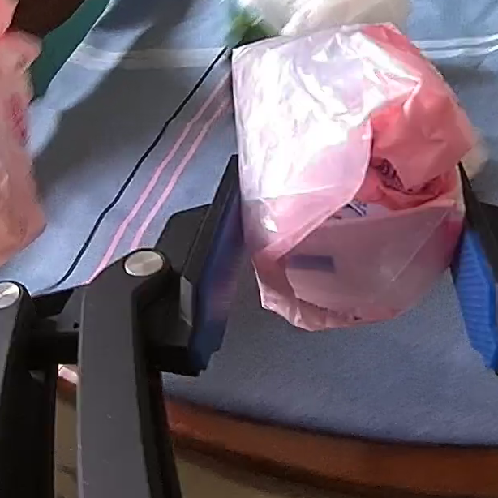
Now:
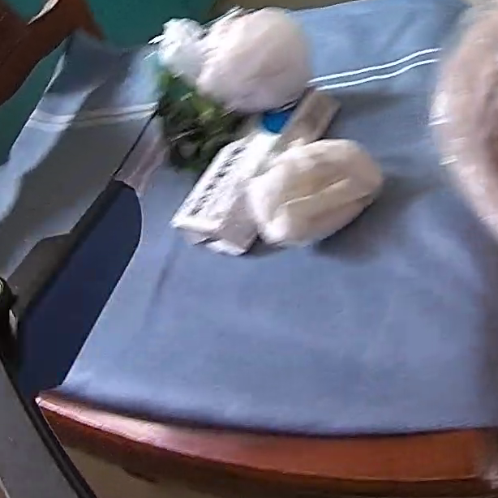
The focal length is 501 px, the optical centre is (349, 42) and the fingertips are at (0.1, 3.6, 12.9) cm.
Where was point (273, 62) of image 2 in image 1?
[372, 17]
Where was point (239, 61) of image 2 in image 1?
[335, 12]
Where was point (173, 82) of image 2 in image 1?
[250, 28]
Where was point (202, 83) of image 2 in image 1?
[286, 33]
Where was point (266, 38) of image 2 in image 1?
out of view
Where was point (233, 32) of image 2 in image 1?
out of view
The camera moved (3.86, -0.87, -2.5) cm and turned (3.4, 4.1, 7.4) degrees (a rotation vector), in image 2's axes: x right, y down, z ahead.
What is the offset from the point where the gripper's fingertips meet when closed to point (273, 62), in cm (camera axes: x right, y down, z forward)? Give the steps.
Same point in image 1: (372, 17)
Lens distortion: small
Corrected for the turn = (372, 17) rotated by (-3.4, -4.1, -7.4) degrees = (335, 46)
Parallax in x = 335 − 273 = 62 px
Pixels from centre = 335 − 349 = -14 px
Depth = (focal length × move right − pixels from centre × move ahead) / parallax = (501 × 3.86 − (-14) × (-2.5)) / 62 = (1933.86 − 35) / 62 = 1898.86 / 62 = 30.6 cm
Right of the camera = (x − centre x) × depth / focal length = (273 − 349) × 30.6 / 501 = -4.6 cm
Down from the camera = (y − centre y) × depth / focal length = (62 − 42) × 30.6 / 501 = 1.2 cm
Offset = (right, down, depth) − fingertips = (-4.6, 1.2, 30.6) − (0.1, 3.6, 12.9) = (-4.7, -2.4, 17.7) cm
Would closing now pinch that exact spot? no
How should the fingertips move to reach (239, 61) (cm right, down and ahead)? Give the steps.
Same point in image 1: (335, 12)
Lens distortion: small
Corrected for the turn = (335, 12) rotated by (-3.4, -4.1, -7.4) degrees = (297, 46)
Parallax in x = 297 − 239 = 58 px
Pixels from centre = 297 − 349 = -52 px
Depth = (focal length × move right − pixels from centre × move ahead) / parallax = (501 × 3.86 − (-52) × (-2.5)) / 58 = (1933.86 − 130) / 58 = 1803.86 / 58 = 31.1 cm
Right of the camera = (x − centre x) × depth / focal length = (239 − 349) × 31.1 / 501 = -6.8 cm
Down from the camera = (y − centre y) × depth / focal length = (61 − 42) × 31.1 / 501 = 1.2 cm
Offset = (right, down, depth) − fingertips = (-6.8, 1.2, 31.1) − (0.1, 3.6, 12.9) = (-6.9, -2.4, 18.2) cm
Would closing now pinch that exact spot? no
